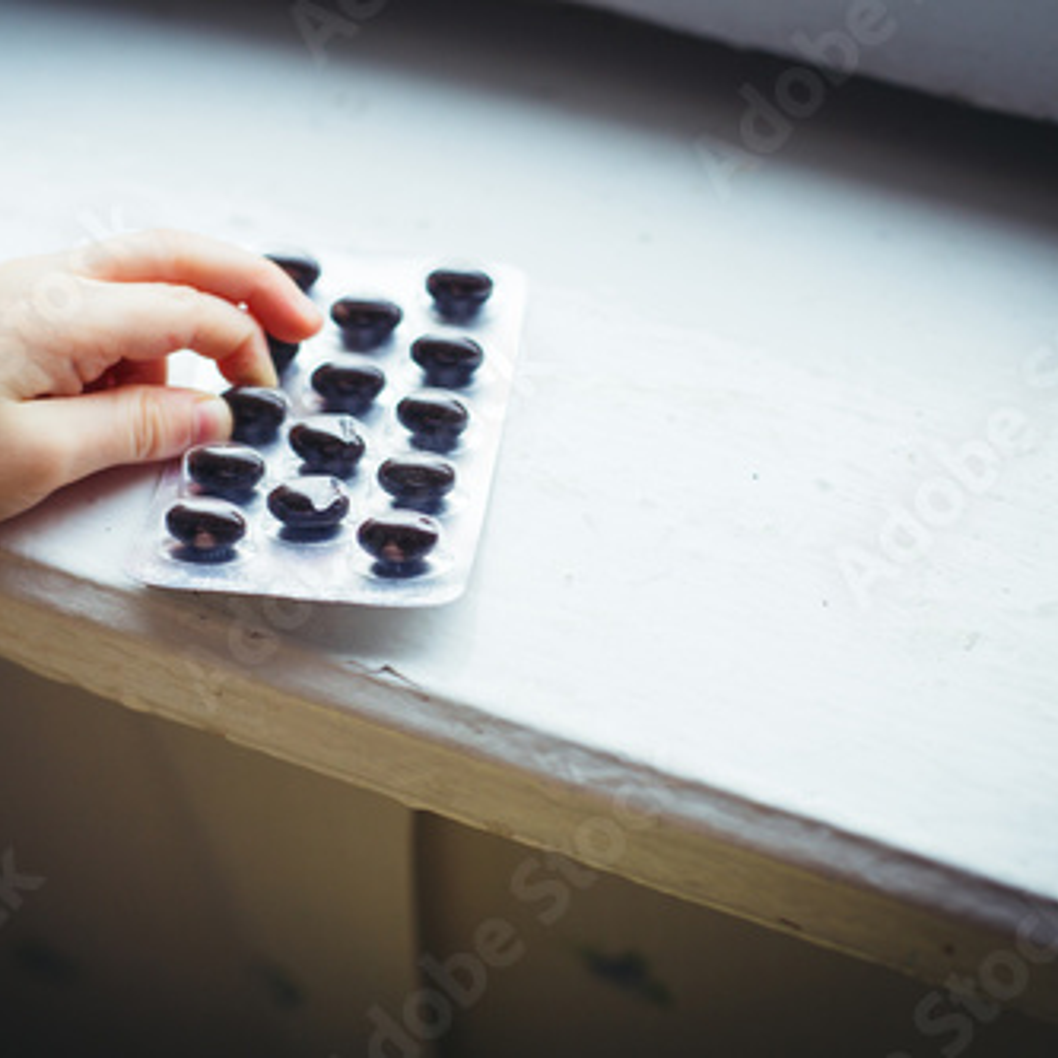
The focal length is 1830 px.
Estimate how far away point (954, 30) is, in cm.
45.3
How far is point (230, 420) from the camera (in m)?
0.380
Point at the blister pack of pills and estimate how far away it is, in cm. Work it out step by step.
Location: (354, 443)
Edge pixels: (220, 589), (513, 271)
Size in pixels = √((513 − 220)² + (589 − 271)²) = 432 px
True size ≈ 8.8 cm
Distance from the camera = focal length × true size / size in pixels = 1830 × 8.8 / 432 = 37.3 cm
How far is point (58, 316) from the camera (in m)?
0.368
